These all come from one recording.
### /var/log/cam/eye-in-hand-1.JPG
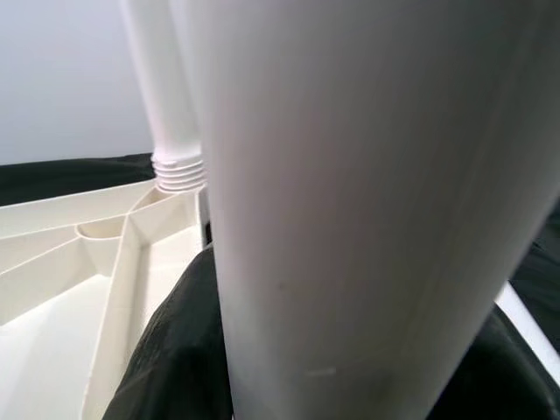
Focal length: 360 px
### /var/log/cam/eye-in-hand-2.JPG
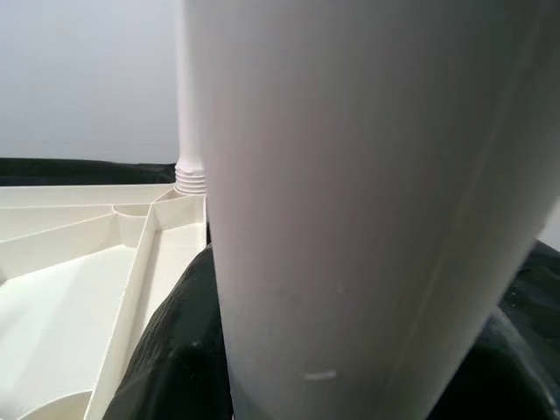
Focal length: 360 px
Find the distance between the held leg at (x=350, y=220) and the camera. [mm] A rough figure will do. ~47 mm
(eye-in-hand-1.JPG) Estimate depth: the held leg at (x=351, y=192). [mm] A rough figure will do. ~46 mm
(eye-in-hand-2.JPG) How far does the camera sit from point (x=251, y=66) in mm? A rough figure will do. ~45 mm
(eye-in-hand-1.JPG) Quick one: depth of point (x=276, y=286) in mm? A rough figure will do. ~55 mm
